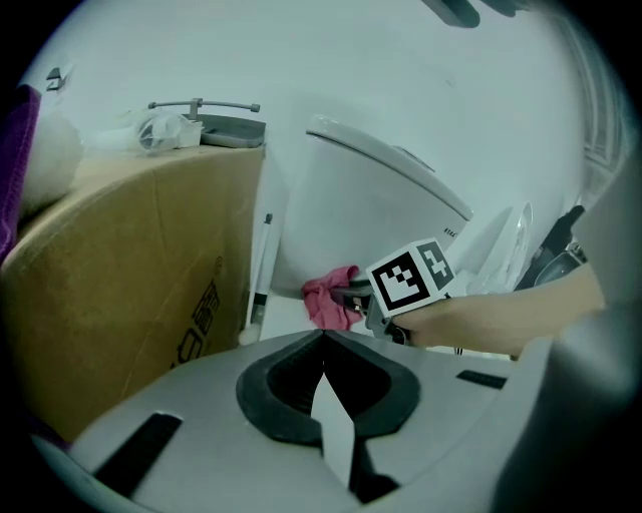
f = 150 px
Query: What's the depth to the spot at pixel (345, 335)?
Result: That's 9.6 cm.
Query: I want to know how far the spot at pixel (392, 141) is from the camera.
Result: Estimated at 32.6 cm.
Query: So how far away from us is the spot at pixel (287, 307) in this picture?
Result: Around 30.2 cm.
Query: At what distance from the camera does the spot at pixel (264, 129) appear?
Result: 29.0 cm.
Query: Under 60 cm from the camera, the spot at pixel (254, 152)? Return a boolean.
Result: true
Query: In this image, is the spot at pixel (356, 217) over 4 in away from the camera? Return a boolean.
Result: true
